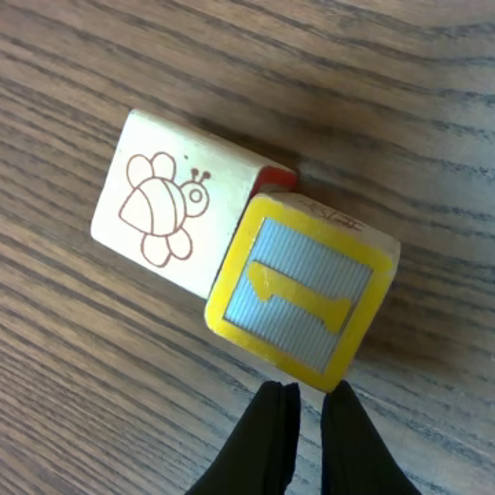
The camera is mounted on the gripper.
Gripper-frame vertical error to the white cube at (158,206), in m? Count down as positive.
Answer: -0.040
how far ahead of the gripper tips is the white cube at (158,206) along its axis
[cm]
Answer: 1.3
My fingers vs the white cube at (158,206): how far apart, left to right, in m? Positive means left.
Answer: +0.026
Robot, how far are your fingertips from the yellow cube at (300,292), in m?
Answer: 0.029
